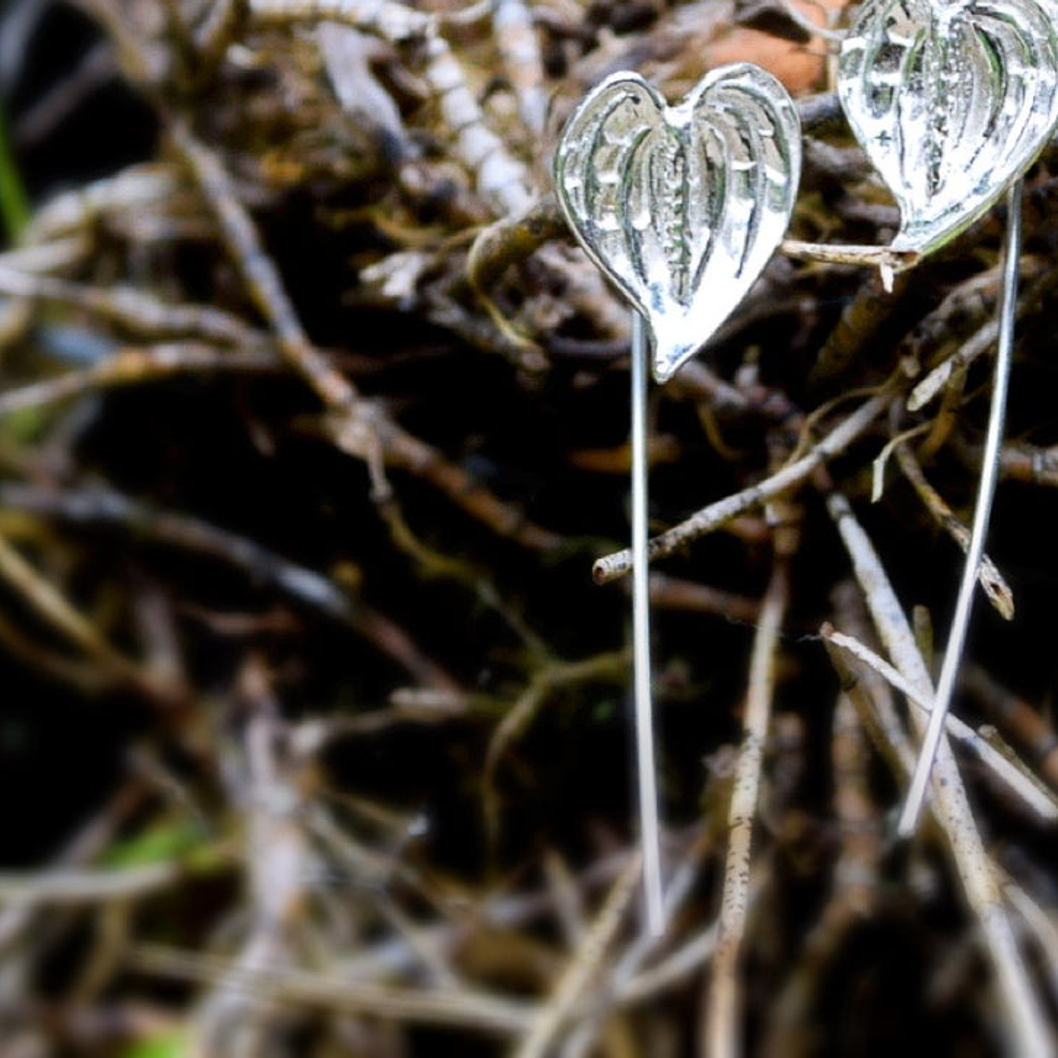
In this picture, how far from the camera is the twig at (342, 993)? Use inches. Return JSON. -> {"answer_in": 4.6}
Tell me the actual length of the silver earring at (674, 280). Use inches. Return JSON. -> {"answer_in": 1.3}
Measure how far the silver earring at (674, 280) and the twig at (342, 993) are from each other. Use inches. Return JSON. -> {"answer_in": 1.9}
